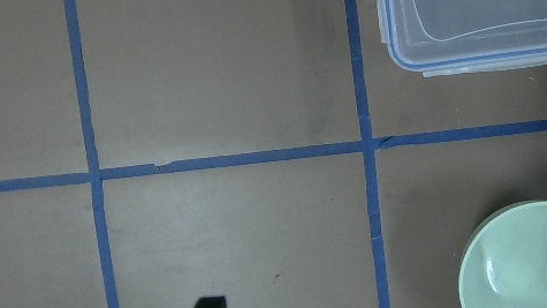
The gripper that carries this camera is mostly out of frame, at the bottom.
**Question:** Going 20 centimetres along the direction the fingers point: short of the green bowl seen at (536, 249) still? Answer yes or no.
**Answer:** Yes

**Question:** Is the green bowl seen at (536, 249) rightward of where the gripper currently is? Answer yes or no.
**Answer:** Yes

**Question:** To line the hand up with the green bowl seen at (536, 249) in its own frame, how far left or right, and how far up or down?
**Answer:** Right: 15.4 centimetres, down: 9.9 centimetres

